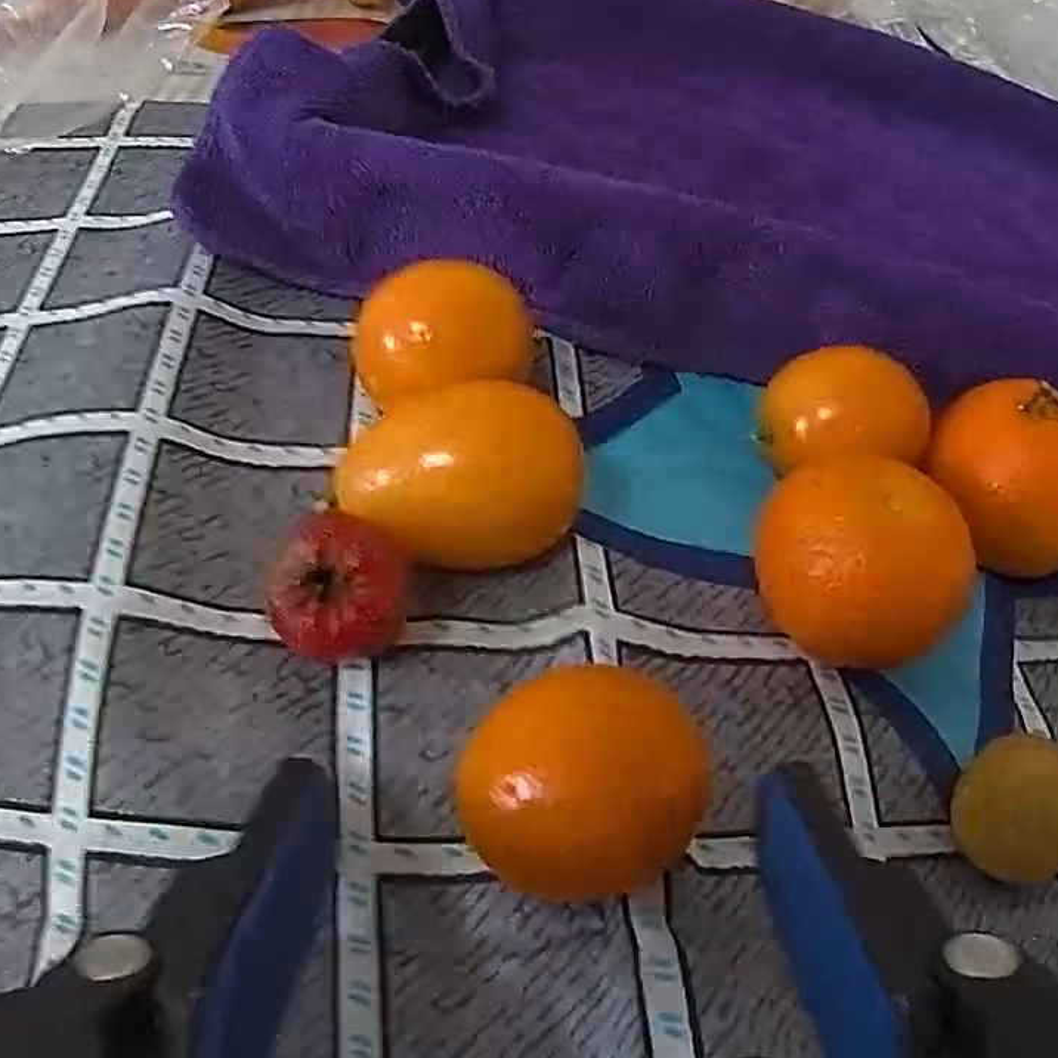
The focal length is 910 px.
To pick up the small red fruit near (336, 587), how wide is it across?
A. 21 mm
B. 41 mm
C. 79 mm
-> A
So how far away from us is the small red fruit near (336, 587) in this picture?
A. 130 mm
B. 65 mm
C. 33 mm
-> A
